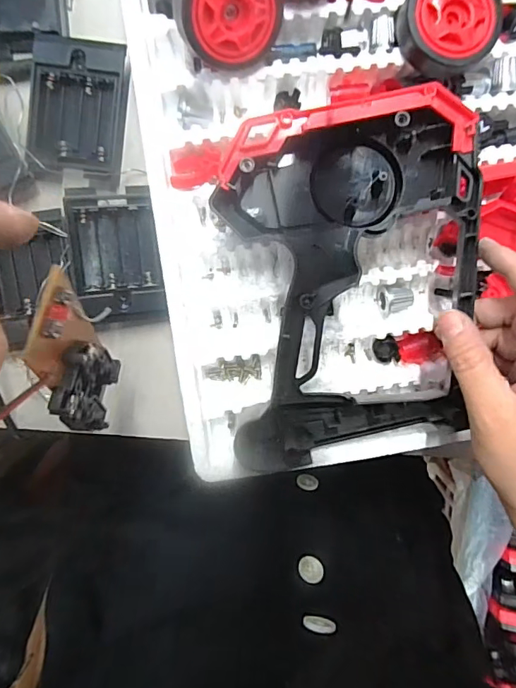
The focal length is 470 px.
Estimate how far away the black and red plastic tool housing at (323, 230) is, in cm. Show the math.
Opposite edges: (345, 96), (345, 442)
Real size: about 19.8 cm
Apparent size = 442 - 96 = 346 px
Distance from the camera = focal length * real size / apparent size = 470 * 19.8 / 346 = 26.9 cm
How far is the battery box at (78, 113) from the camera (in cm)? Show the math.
Opposite edges: (80, 38), (80, 170)
Real size: about 8.2 cm
Apparent size = 170 - 38 = 132 px
Distance from the camera = focal length * real size / apparent size = 470 * 8.2 / 132 = 29.2 cm
